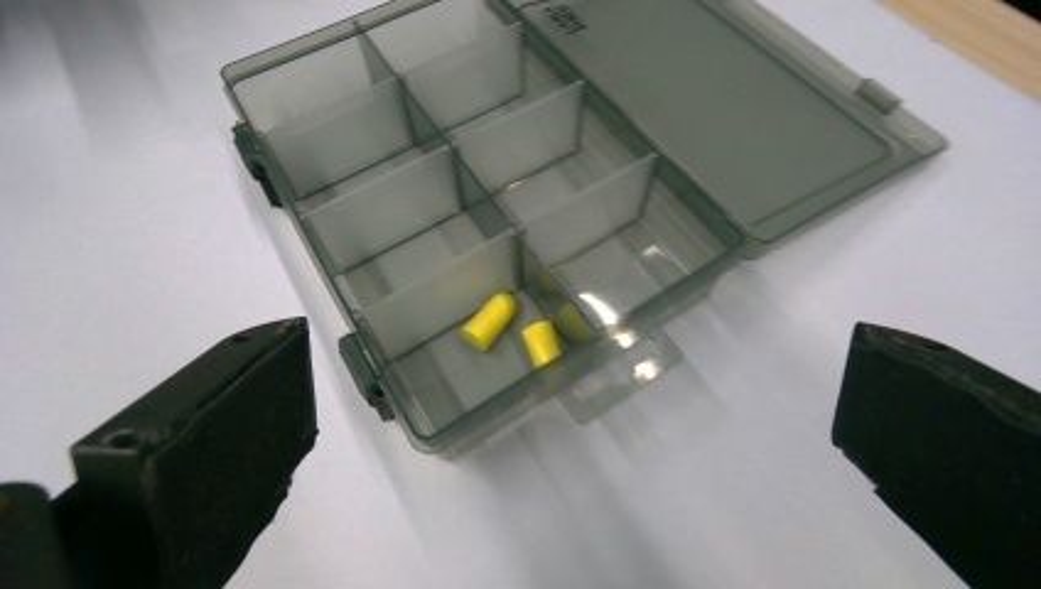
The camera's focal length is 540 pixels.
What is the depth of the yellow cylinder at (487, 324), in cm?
20.9
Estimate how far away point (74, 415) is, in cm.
20.6
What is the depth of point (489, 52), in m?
0.244
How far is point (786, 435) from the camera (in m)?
0.193
